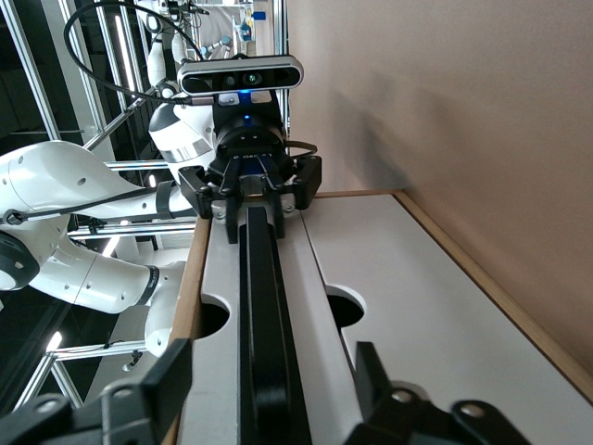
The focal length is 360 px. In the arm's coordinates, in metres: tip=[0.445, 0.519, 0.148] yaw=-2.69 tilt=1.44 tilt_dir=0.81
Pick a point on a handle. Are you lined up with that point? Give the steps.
Handle: pixel (264, 297)
Spot straight below the gripper: (567, 318)
Offset right in the picture ≈ -0.019 m
Offset up in the picture ≈ 0.018 m
Picture right, in the arm's axes = (cos(yaw), sin(yaw)) = (cos(-2.69), sin(-2.69)) = (-0.900, -0.436)
Picture up, in the arm's axes = (-sin(yaw), cos(yaw)) = (0.436, -0.900)
Move = offset right × picture right + offset up × picture up = -0.019 × (-0.900, -0.436) + 0.018 × (0.436, -0.900) = (0.025, -0.008) m
New position = tip + move = (0.445, 0.519) + (0.025, -0.008) = (0.470, 0.511) m
Distance to move = √(0.025² + (-0.008)²) = 0.026 m
Lined up (within 0.02 m)? 0.026 ≥ 0.02, so no
